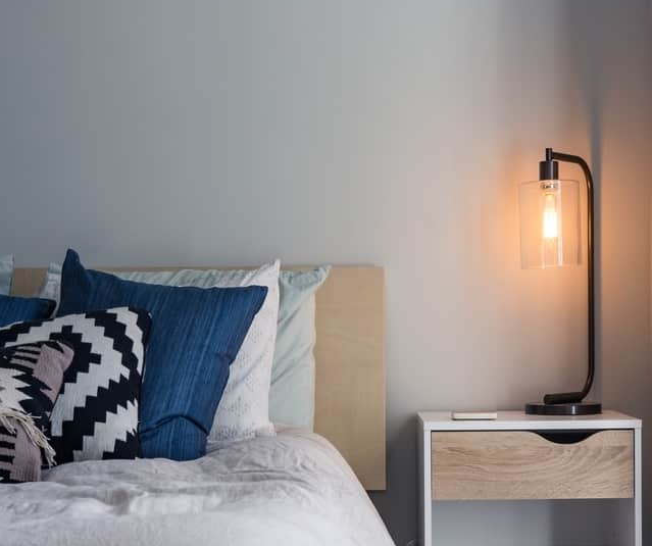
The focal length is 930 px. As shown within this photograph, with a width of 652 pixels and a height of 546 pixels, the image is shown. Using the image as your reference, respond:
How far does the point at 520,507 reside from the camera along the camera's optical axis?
8.13 ft

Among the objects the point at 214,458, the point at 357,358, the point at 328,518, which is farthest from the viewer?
the point at 357,358

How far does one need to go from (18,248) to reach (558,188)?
4.80ft

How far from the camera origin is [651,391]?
2.47m

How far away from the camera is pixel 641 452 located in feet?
7.39

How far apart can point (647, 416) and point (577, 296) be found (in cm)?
38

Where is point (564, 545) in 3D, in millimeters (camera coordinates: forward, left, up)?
(2472, -650, -742)

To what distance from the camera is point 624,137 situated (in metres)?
2.51

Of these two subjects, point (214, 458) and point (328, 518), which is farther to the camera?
point (214, 458)

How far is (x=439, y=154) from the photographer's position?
8.38 ft

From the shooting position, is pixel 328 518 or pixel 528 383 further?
pixel 528 383

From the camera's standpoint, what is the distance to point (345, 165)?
257 centimetres

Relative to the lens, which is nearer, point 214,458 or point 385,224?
point 214,458

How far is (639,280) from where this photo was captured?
2.50 metres

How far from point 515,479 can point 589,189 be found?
787 mm

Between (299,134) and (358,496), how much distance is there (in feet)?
3.81

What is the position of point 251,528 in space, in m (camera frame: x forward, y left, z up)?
(1.06, 0.09, -0.29)

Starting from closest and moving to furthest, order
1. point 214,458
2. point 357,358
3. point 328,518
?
point 328,518 → point 214,458 → point 357,358

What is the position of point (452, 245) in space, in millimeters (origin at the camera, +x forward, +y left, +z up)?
(2538, -347, 76)

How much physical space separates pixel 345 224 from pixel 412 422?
57 cm

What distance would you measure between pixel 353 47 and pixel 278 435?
113 centimetres

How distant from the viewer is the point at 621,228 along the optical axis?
251cm

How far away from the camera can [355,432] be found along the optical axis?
8.03ft
